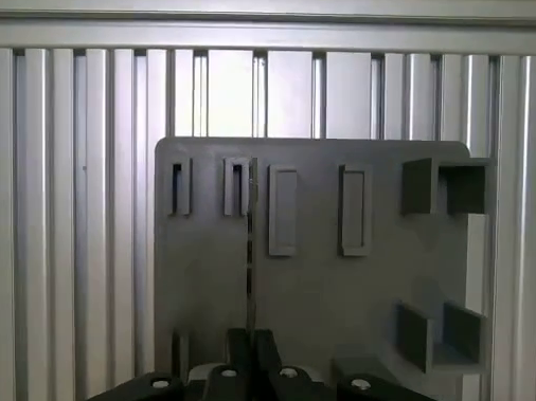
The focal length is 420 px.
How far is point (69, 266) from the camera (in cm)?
27.8
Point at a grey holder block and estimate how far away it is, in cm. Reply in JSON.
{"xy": [462, 179], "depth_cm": 26.1}
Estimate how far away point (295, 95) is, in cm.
28.0
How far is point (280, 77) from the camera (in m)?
0.280
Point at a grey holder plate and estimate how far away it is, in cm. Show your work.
Position in the image: (341, 256)
Opposite edges: (156, 267), (465, 273)
Size in pixels = sqrt((465 - 156)**2 + (273 - 267)**2) = 309 px
Physical size ~ 20.8 cm
Distance from the camera = focal length * physical size / size in pixels = 420 * 20.8 / 309 = 28.3 cm
